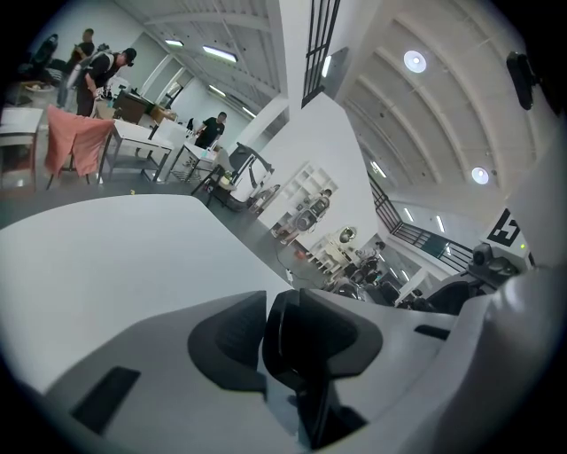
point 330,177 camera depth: 337.5 cm
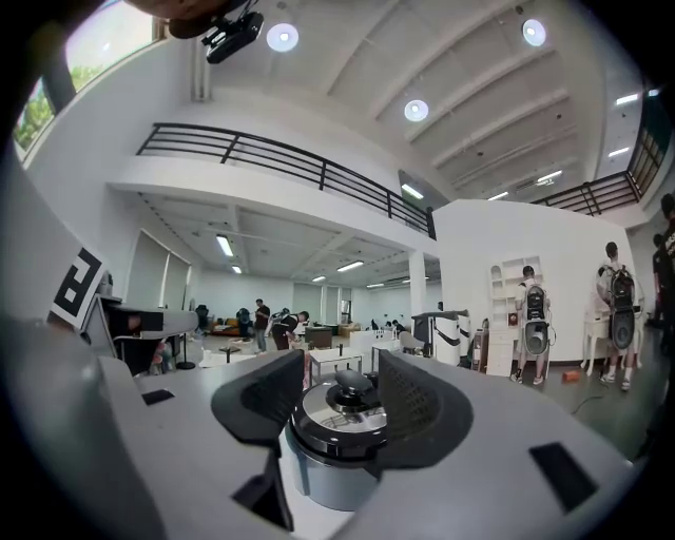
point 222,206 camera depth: 220.7 cm
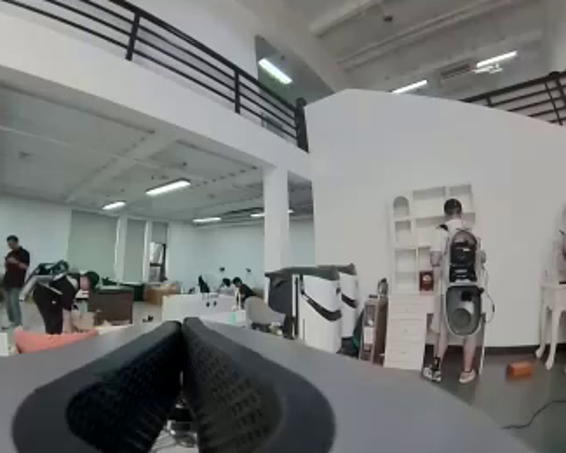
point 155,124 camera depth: 220.2 cm
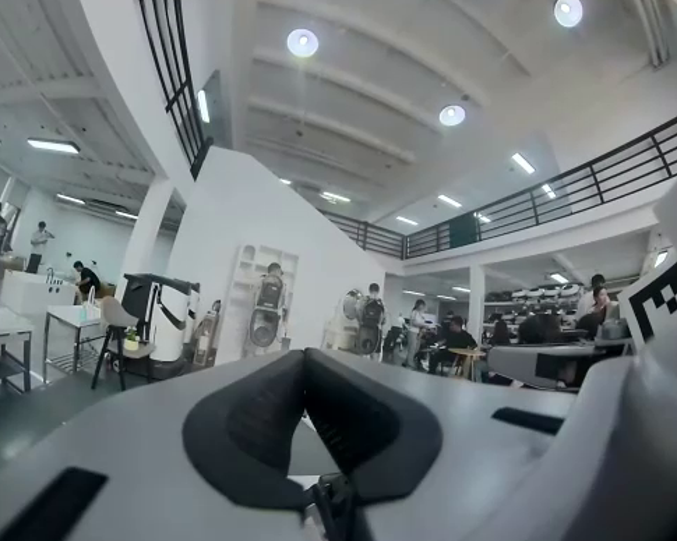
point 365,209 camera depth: 984.0 cm
